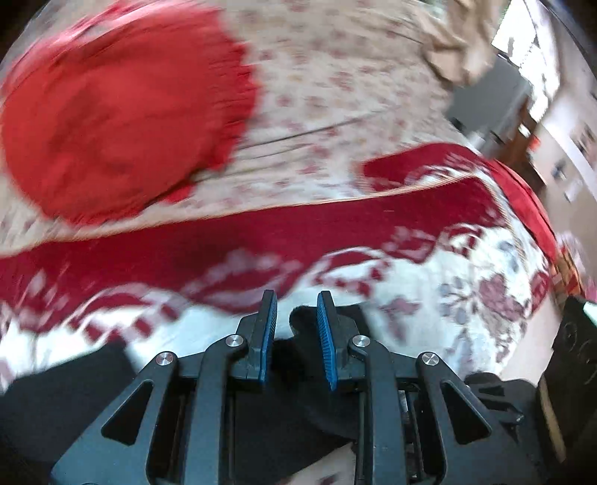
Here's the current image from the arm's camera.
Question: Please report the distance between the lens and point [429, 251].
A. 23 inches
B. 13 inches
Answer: B. 13 inches

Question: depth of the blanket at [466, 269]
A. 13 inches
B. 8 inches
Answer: A. 13 inches

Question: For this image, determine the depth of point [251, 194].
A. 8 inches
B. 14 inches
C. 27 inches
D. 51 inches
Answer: B. 14 inches

